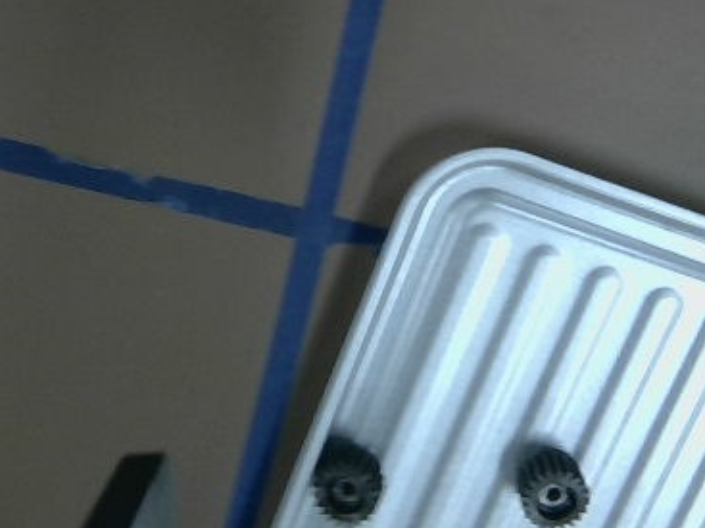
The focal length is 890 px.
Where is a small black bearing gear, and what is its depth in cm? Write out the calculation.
Pixel: (348, 482)
Edge pixels: (331, 517), (362, 447)
Size in the image = sqrt((362 - 331)^2 + (517 - 447)^2) = 77 px
True size: about 2.3 cm
Distance from the camera = focal length * true size / size in the image = 890 * 2.3 / 77 = 26.6 cm
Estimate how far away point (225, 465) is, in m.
0.290
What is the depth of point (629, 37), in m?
0.261
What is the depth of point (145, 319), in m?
0.281
